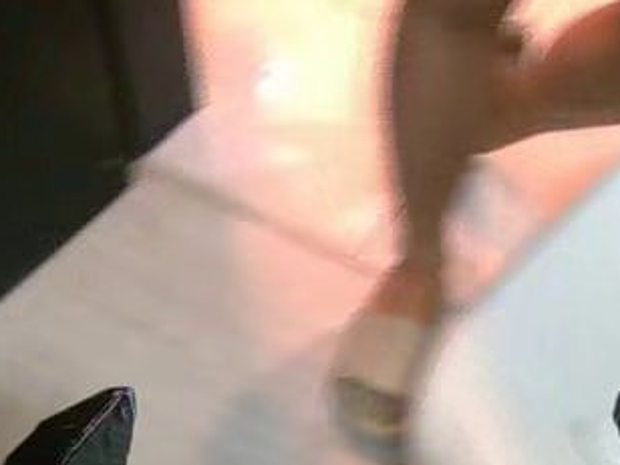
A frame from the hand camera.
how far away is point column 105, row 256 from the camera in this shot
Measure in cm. Around 102.3 cm
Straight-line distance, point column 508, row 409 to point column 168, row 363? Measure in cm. Around 55.0 cm
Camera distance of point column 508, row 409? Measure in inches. Around 17.6 in
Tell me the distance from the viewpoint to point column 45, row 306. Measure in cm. Around 96.5 cm
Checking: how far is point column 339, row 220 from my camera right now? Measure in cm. Around 108.3 cm
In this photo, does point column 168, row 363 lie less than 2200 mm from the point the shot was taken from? Yes
